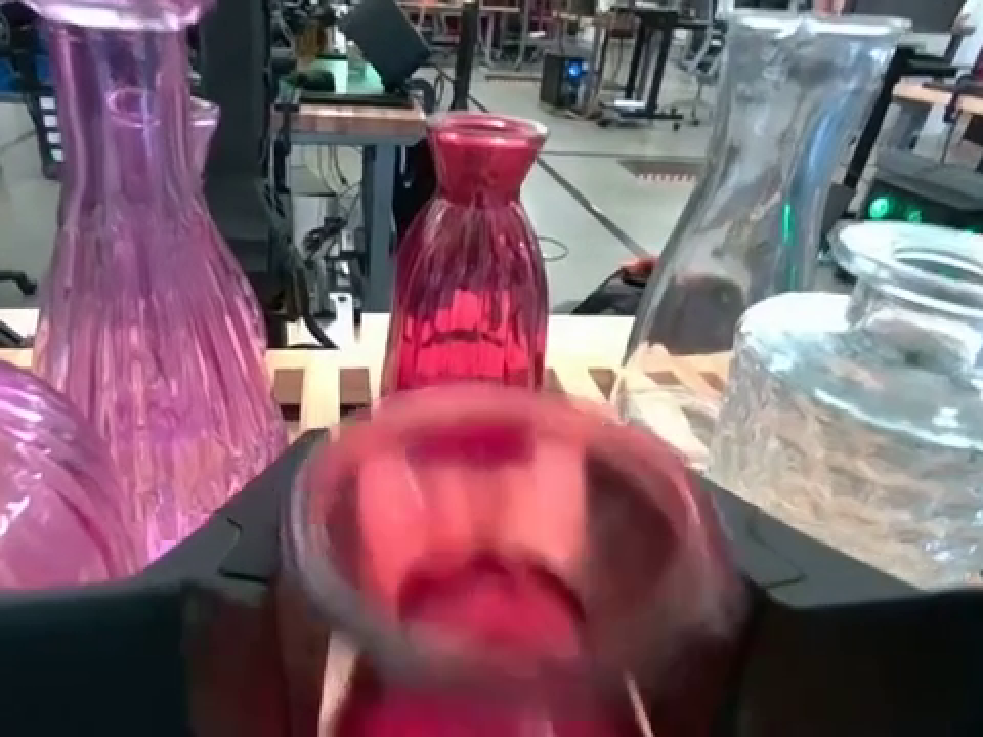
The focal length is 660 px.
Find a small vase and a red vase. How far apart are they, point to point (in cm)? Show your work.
Small vase: at (885, 443), depth ≈ 14.7 cm
Red vase: at (467, 336), depth ≈ 20.8 cm
Gap in the image plane ≈ 9.2 cm
Depth gap = 20.8 − 14.7 = 6.1 cm
Distance = √(gap in the image plane² + depth gap²) = √(9.2² + 6.1²) = 11.0 cm
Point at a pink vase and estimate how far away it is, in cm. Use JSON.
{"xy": [148, 330], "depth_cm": 13.5}
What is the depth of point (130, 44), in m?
0.11
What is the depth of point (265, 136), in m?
0.46
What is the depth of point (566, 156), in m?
4.67
